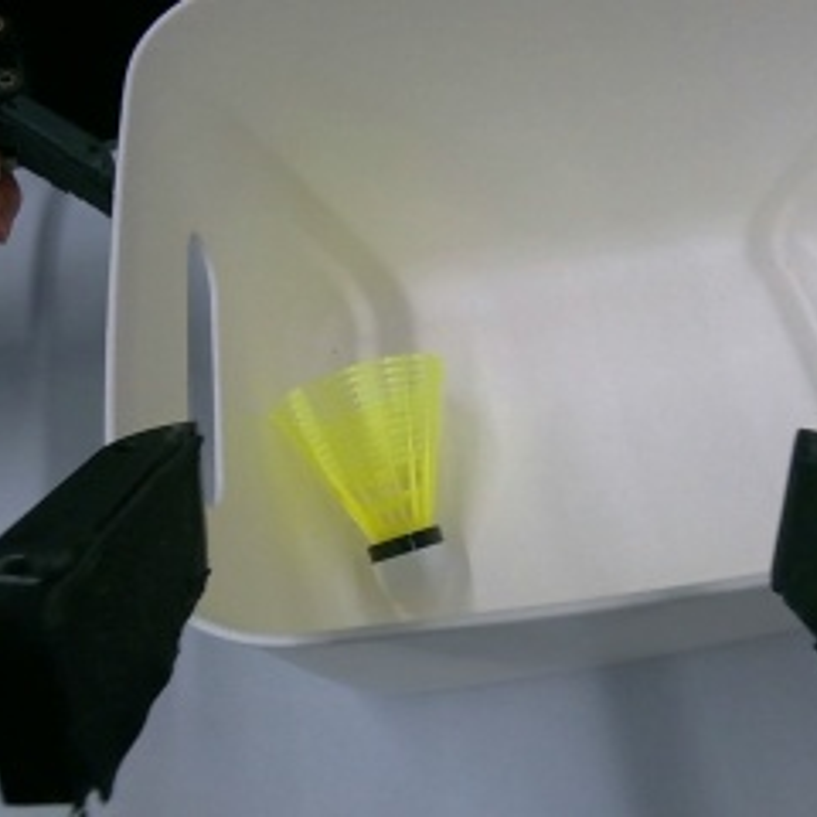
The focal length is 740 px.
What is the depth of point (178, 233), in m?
0.201
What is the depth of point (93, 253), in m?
0.352
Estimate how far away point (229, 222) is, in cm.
23.8
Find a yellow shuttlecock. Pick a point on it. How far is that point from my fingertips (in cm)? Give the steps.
Where the fingertips would meet: pixel (476, 451), depth ≈ 11.2 cm
Yellow shuttlecock: pixel (382, 464), depth ≈ 24.8 cm
Forward = object depth - fingertip depth = 24.8 - 11.2 = 13.6 cm
Right of the fingertips ≈ -2.0 cm
Down from the fingertips ≈ 1.2 cm
Distance = √(forward² + right² + down²) = √(13.6² + (-2.0)² + 1.2²) = 13.8 cm
